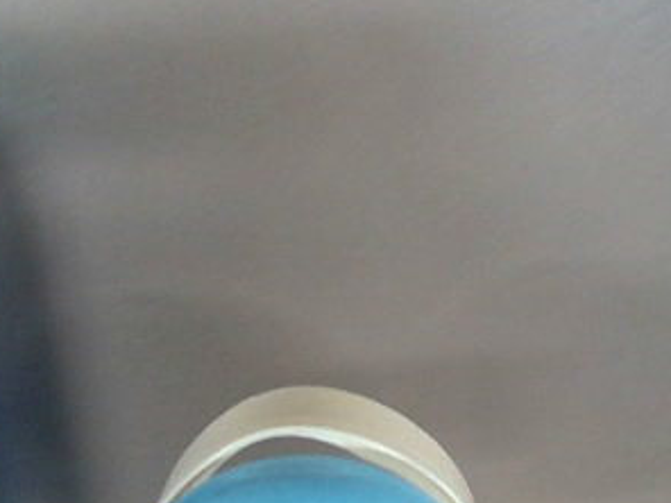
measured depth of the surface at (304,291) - 23.6 centimetres
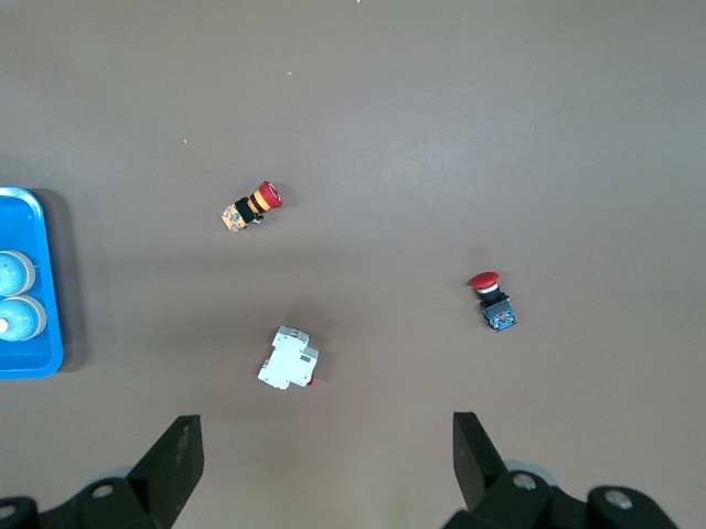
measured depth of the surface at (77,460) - 64.6 centimetres
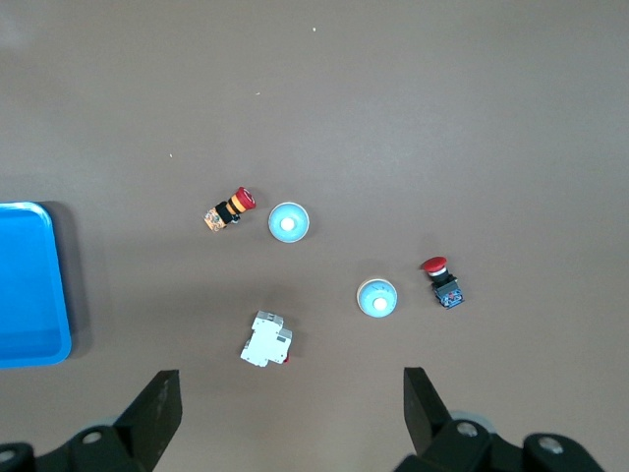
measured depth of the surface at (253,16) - 56.9 centimetres
